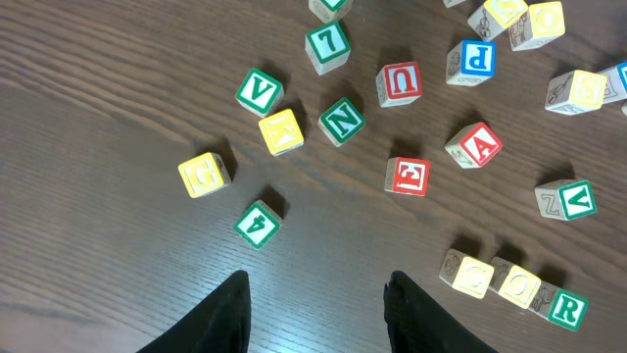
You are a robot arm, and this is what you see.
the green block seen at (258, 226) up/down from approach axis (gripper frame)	down by 0.08 metres
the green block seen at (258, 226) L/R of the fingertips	left
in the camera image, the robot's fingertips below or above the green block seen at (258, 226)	below
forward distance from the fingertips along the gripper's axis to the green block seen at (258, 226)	0.15 metres
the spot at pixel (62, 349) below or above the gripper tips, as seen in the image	below
